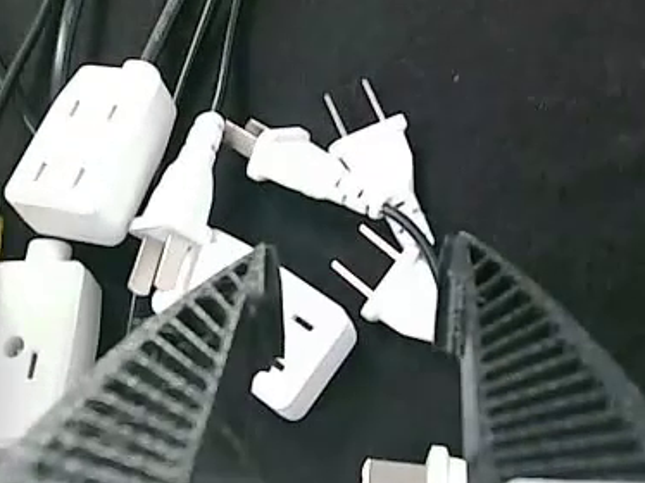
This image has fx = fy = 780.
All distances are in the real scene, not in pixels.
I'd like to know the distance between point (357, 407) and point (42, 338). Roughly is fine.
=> 3 inches
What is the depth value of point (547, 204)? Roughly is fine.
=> 9 inches
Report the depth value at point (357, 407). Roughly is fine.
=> 8 inches
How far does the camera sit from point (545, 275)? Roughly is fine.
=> 9 inches
